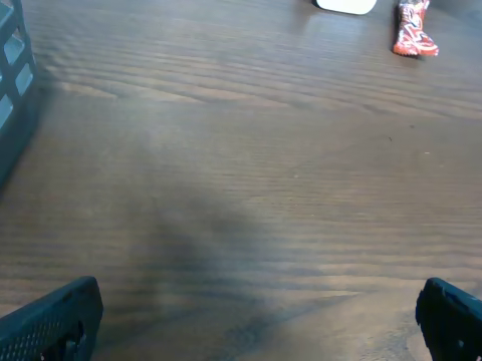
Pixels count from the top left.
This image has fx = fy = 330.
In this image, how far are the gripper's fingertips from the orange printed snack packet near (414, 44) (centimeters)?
About 43.3cm from the orange printed snack packet near (414, 44).
